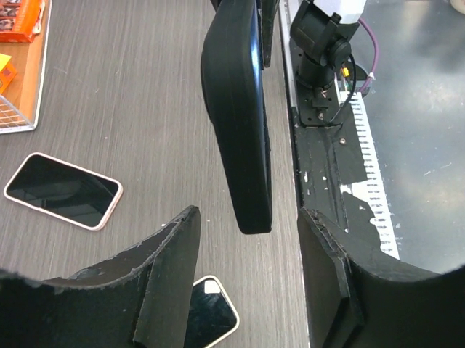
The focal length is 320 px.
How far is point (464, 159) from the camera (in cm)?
51.4
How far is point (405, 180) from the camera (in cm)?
49.1
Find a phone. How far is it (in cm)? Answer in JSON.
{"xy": [53, 186], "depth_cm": 44.2}
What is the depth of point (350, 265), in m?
0.079
